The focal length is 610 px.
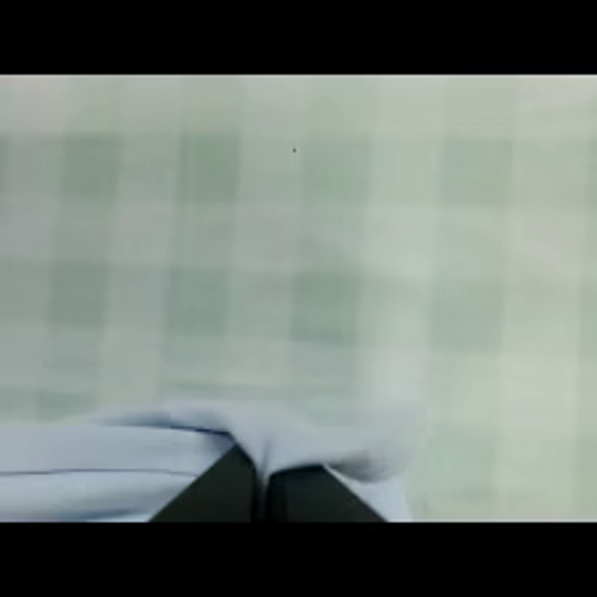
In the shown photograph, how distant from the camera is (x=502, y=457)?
1.012ft

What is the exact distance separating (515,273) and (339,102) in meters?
0.14

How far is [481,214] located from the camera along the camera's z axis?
340 millimetres

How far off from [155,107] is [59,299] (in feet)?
0.43

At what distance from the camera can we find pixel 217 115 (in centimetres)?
36.8

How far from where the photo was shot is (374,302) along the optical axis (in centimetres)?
32.7

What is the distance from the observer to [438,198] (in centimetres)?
34.4

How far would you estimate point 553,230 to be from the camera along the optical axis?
333 millimetres

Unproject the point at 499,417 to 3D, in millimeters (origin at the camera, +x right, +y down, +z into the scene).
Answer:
(122, 43, 311)

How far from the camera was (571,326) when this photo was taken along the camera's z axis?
329 millimetres

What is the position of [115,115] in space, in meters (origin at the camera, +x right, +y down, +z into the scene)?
(-0.088, -0.134, 0.378)

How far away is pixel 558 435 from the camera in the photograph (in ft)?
1.07

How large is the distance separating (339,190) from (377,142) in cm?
3.4

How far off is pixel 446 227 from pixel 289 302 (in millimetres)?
99

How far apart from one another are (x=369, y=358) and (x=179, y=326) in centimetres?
10.5

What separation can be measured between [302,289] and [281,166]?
81mm

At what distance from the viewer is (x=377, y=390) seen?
32.2 cm

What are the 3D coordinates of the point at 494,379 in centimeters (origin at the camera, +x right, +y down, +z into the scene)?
(12.1, 2.4, 31.5)
